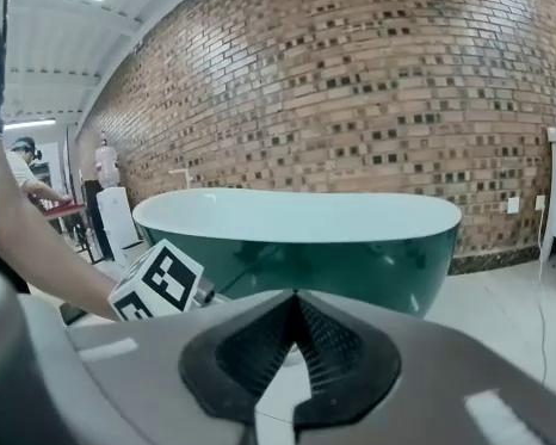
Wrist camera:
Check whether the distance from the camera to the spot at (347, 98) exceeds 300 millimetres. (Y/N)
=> Y
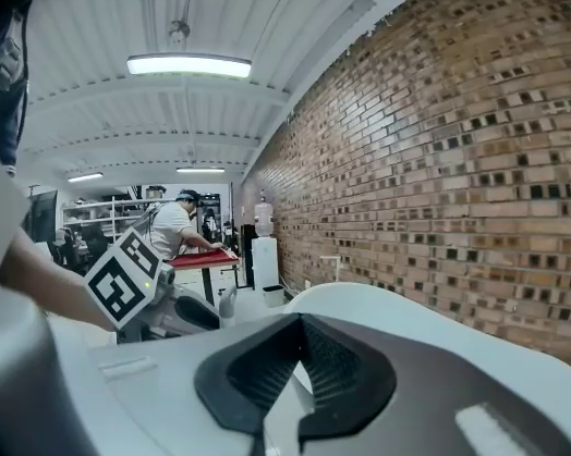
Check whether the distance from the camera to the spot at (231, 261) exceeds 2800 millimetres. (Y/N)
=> N
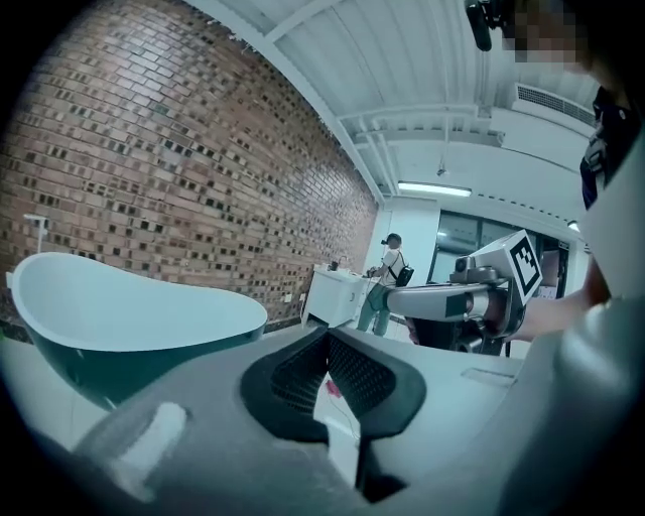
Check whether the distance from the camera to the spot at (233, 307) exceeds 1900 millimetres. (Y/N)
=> N
